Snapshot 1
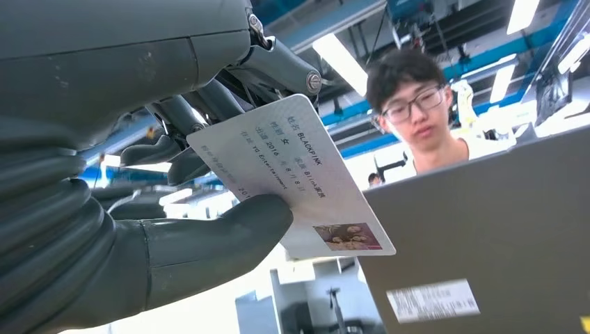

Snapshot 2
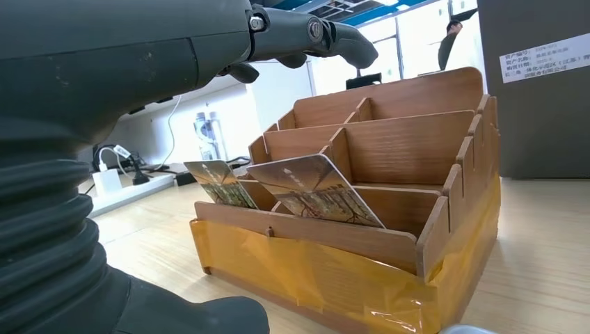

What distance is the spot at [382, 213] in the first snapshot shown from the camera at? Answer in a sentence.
The distance between the lens and the spot at [382, 213] in the first snapshot shown is 24.2 centimeters.
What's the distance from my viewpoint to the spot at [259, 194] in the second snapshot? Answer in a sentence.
The estimated depth of the spot at [259, 194] in the second snapshot from the camera is 21.3 centimeters.
